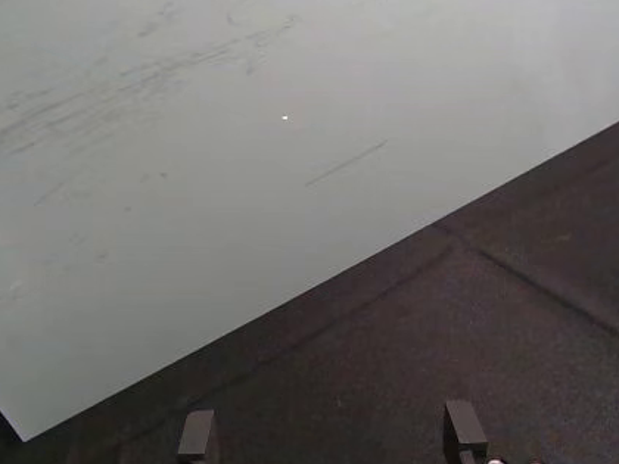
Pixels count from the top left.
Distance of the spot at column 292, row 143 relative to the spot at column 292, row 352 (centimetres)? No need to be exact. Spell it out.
twenty-five centimetres
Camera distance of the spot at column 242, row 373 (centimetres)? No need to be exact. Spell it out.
fifty-three centimetres
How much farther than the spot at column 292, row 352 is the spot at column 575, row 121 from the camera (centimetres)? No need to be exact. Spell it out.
twenty-one centimetres
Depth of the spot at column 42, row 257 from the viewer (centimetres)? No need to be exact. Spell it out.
sixty-eight centimetres
